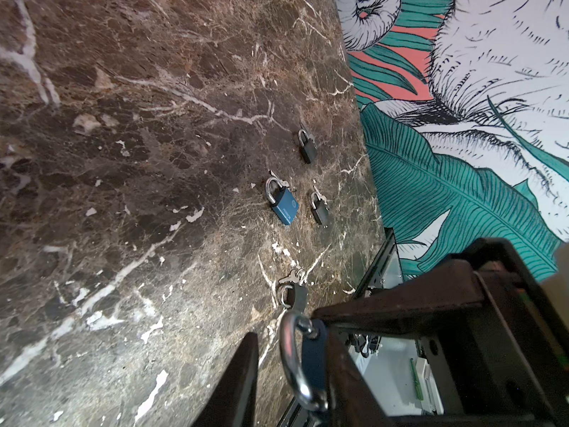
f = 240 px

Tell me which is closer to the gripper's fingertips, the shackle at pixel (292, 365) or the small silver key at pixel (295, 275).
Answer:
The shackle.
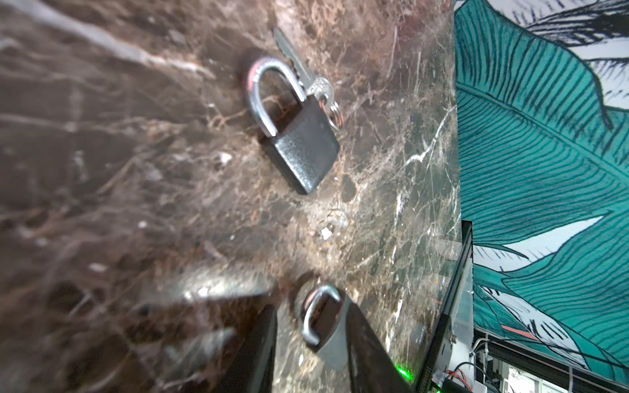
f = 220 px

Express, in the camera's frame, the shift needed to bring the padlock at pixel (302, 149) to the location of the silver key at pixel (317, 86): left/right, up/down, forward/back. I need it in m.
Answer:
Right by 0.007 m, up by 0.031 m and forward by 0.015 m.
